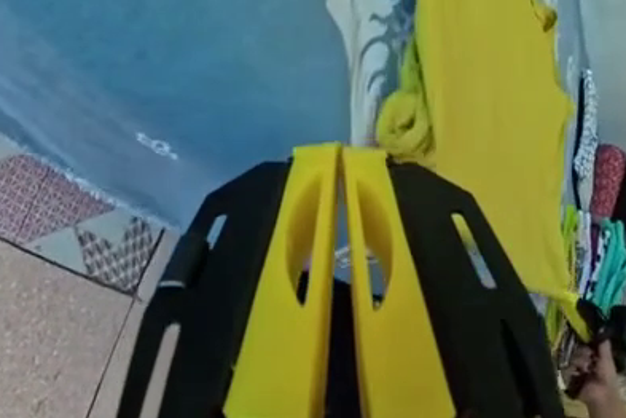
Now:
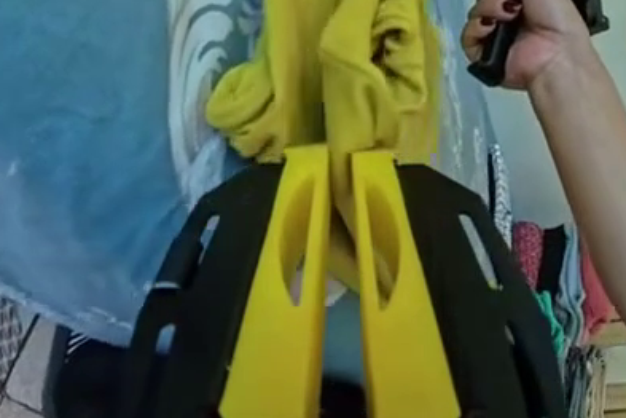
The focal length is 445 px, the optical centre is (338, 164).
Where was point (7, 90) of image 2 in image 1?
[242, 150]
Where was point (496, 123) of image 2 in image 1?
[591, 48]
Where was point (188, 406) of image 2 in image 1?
on the gripper
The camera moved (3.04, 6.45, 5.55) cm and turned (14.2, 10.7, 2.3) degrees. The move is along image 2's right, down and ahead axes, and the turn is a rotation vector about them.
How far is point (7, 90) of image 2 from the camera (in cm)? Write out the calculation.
In image 1: (242, 150)
Lens distortion: too large to triangulate
Depth ≈ 11.6 cm
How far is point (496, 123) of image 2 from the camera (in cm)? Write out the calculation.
In image 1: (591, 48)
Lens distortion: too large to triangulate
Depth ≈ 139.8 cm
